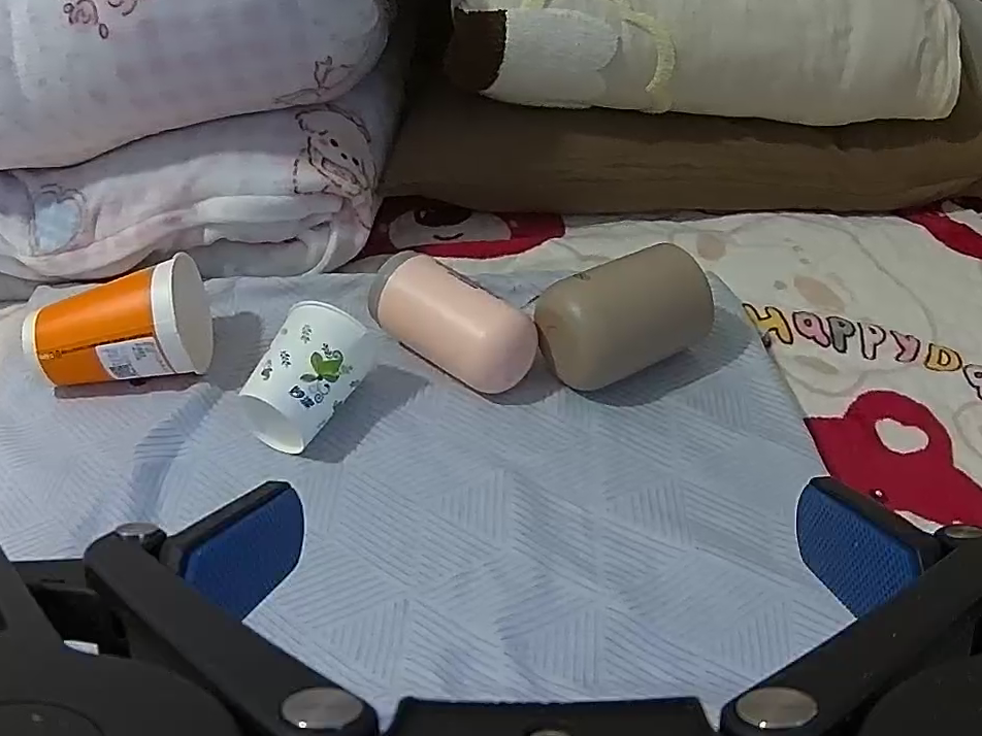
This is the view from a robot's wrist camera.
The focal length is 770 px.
1. Should a gripper that must stay clear of the white cup @ <323, 348> avoid moving left from the orange cup @ <139, 326>, as seen by the camera?
A: yes B: no
B
2. Is it false or true that the orange cup @ <139, 326> lies on the side of the white cup @ <323, 348> opposite the right?
A: false B: true
B
